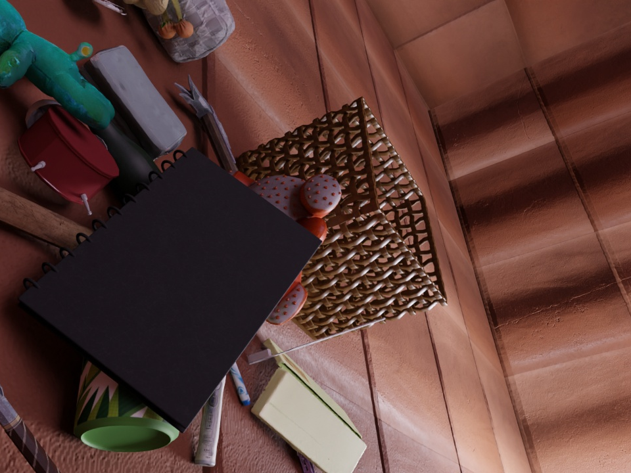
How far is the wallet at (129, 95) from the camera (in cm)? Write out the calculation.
Edges: (99, 51), (172, 151)
Actual size ≈ 14.0 cm
Size in the image = sqrt((172 - 99)^2 + (151 - 51)^2) = 124 px
Focal length ≈ 600 px
Depth = focal length * actual size / size in the image = 600 * 14.0 / 124 = 67.7 cm
